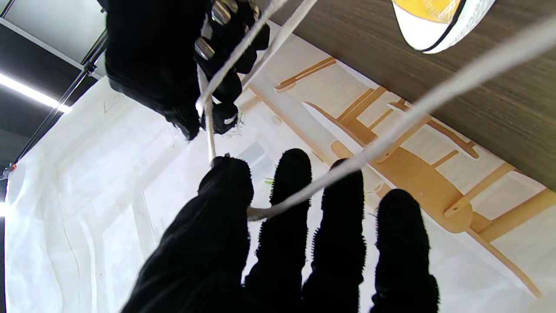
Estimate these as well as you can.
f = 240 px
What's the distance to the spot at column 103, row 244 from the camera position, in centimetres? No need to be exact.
About 55 centimetres.
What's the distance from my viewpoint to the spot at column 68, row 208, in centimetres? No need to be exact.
About 65 centimetres.
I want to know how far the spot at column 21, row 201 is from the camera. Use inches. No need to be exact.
About 31 inches.
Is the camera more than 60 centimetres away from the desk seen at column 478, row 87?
No.
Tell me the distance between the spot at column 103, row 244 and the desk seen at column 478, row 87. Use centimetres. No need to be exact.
About 73 centimetres.
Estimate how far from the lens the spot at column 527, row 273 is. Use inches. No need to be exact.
About 9 inches.
